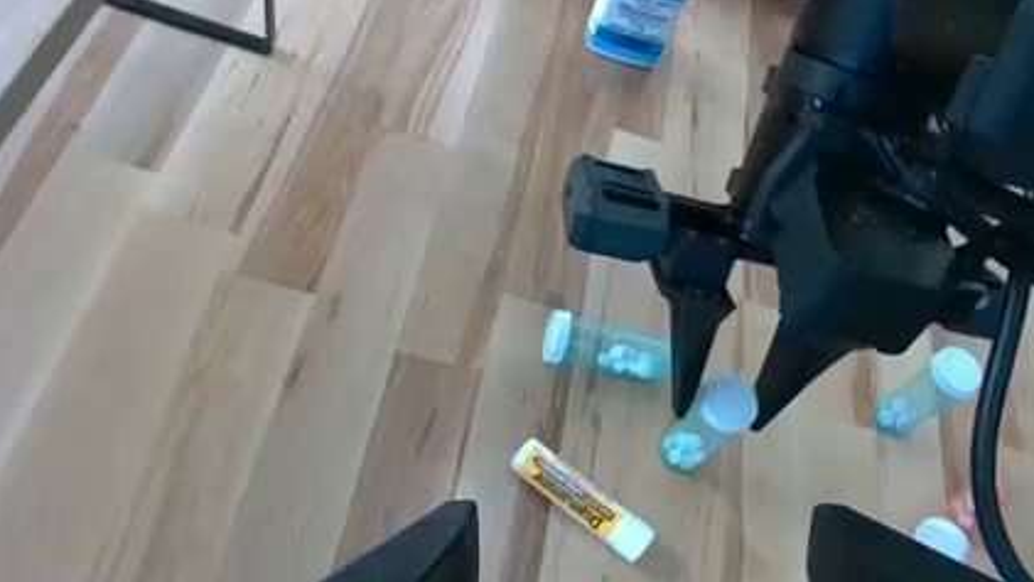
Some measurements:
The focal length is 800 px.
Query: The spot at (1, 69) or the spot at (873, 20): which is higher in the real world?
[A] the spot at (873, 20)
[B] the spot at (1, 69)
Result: A
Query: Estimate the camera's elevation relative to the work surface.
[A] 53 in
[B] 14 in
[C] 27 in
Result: B
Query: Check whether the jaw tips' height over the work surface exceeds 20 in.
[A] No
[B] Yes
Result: A
